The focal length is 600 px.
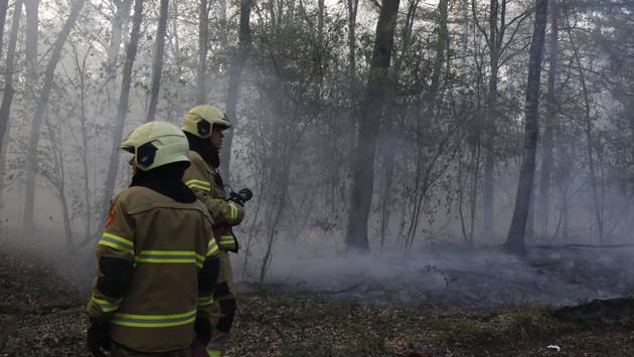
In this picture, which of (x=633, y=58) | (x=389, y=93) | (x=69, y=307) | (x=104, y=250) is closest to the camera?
(x=104, y=250)

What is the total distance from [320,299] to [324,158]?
430 centimetres

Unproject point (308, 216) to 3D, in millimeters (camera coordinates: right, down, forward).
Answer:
(-186, 850, 13255)

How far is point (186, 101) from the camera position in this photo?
17.3 metres

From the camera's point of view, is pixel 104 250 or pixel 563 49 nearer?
pixel 104 250

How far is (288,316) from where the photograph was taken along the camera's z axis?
7.35 m

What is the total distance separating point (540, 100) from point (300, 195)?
1120cm

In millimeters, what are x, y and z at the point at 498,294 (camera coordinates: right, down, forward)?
(3172, 2020, 10291)

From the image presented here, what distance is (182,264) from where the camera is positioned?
3.09 metres

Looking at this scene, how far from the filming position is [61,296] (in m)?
10.2

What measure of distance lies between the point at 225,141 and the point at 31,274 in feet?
14.8

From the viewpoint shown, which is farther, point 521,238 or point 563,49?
point 563,49

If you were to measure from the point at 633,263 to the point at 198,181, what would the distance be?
11546mm

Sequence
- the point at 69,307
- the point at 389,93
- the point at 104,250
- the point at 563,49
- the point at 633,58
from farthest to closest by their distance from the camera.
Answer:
1. the point at 563,49
2. the point at 633,58
3. the point at 389,93
4. the point at 69,307
5. the point at 104,250

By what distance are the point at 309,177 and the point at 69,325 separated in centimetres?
702

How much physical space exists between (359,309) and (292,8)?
6.93 meters

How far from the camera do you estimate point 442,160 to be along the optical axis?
13538 mm

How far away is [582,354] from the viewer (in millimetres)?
6975

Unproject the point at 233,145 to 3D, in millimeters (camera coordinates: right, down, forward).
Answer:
(-1844, -738, 13382)

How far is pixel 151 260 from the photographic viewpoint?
9.85 feet

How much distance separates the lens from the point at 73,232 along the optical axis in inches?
787

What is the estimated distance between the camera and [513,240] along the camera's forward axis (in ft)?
46.4

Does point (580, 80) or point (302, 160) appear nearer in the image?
point (302, 160)
